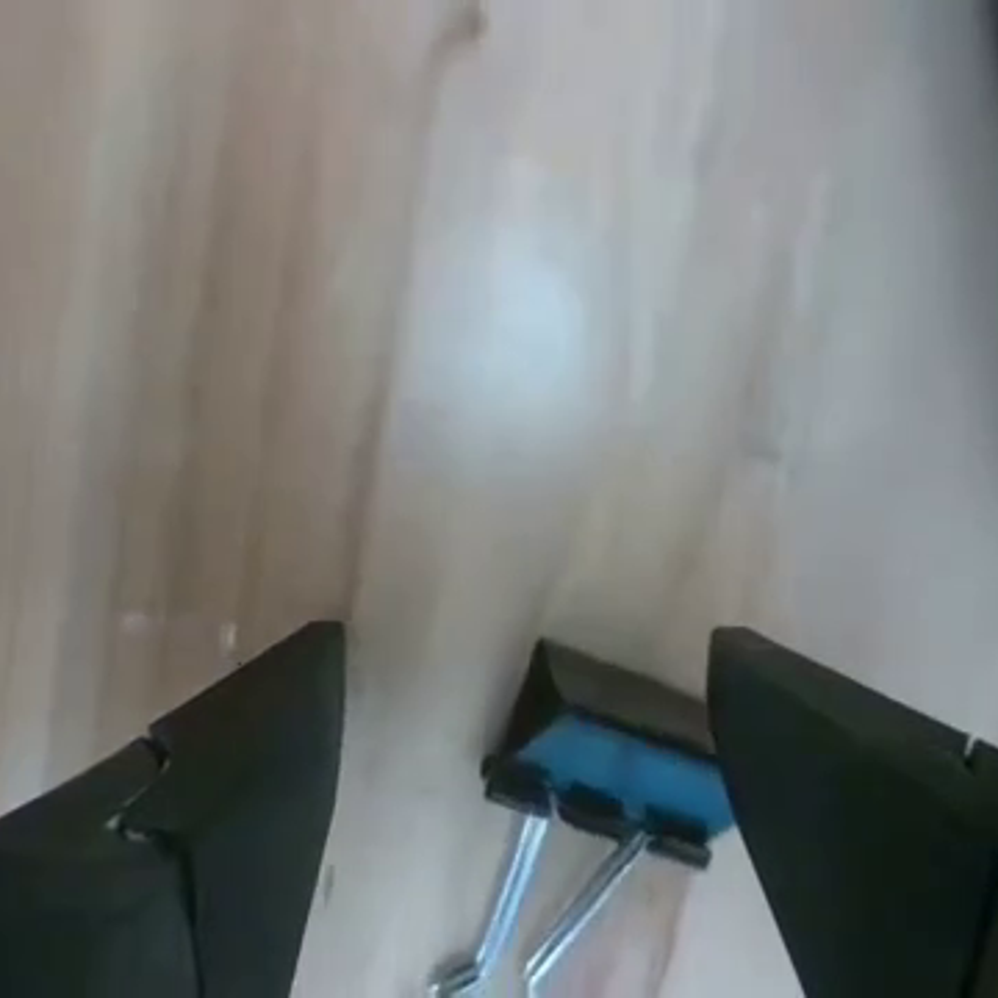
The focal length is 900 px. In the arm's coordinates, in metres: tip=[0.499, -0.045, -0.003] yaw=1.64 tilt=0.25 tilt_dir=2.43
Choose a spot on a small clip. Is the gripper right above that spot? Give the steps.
Small clip: at (611, 785)
Where the gripper would land: (529, 657)
Error right in the image: about 0.009 m
Error up in the image: about -0.015 m
Image right, in the arm's axes = (cos(yaw), sin(yaw)) = (cos(1.64), sin(1.64)) = (-0.069, 0.998)
Image up, in the arm's axes = (-sin(yaw), cos(yaw)) = (-0.998, -0.069)
Move = error right * image right + error up * image up = 0.009 * (-0.069, 0.998) + (-0.015) * (-0.998, -0.069) = (0.014, 0.010) m
Target = tip + move = (0.499, -0.045) + (0.014, 0.010) = (0.513, -0.035) m
Distance to move = sqrt(0.014^2 + 0.010^2) = 0.017 m
Lined up (within 0.02 m)? 0.017 < 0.02, so yes
